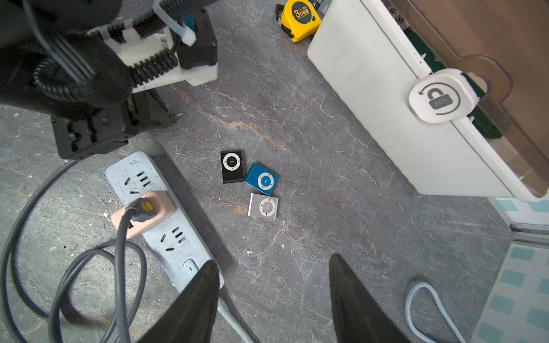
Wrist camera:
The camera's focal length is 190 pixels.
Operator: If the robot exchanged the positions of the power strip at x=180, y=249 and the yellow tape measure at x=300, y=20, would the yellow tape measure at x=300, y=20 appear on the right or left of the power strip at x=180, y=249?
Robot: Left.
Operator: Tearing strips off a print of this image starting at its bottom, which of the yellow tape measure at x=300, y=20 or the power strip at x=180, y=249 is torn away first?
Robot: The power strip.
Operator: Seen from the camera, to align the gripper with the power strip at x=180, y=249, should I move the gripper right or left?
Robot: Left.
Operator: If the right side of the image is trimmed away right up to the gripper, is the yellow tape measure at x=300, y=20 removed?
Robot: Yes.
